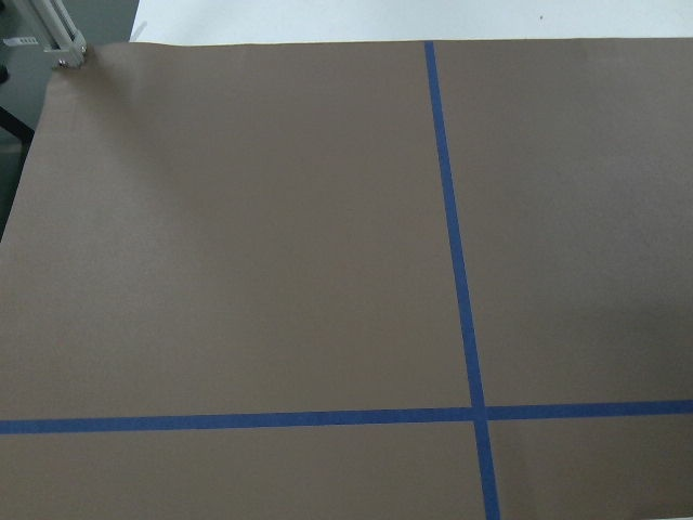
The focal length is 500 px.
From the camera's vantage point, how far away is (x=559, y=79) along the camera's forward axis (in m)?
0.520

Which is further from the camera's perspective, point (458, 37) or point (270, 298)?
point (458, 37)

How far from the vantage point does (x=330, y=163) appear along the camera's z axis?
1.553ft

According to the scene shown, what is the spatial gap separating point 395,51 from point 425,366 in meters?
0.342

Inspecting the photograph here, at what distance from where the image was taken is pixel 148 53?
0.536 metres

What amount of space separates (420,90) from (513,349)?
277 millimetres

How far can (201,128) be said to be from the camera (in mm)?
492

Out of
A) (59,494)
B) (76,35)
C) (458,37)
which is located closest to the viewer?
(59,494)

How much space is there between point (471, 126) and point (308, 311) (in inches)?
9.70

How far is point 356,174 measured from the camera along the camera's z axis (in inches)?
18.38

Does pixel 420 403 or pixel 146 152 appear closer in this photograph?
pixel 420 403

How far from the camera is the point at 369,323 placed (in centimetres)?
40.4

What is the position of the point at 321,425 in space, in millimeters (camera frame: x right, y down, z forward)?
(-19, 119, 370)

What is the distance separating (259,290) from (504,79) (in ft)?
1.093

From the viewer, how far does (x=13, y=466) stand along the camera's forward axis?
1.173 ft

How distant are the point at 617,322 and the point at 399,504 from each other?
22.5 cm

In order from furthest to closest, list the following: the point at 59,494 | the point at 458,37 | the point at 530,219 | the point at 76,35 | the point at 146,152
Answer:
the point at 458,37 > the point at 76,35 > the point at 146,152 > the point at 530,219 > the point at 59,494

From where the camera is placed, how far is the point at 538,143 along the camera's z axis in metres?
0.484

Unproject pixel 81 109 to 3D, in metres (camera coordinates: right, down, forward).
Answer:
(-0.265, -0.153, 0.502)

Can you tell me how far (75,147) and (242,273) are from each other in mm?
216

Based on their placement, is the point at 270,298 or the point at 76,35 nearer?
the point at 270,298

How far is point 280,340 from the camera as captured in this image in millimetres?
398

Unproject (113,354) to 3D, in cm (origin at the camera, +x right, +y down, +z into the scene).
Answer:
(-18.2, 7.2, 39.3)
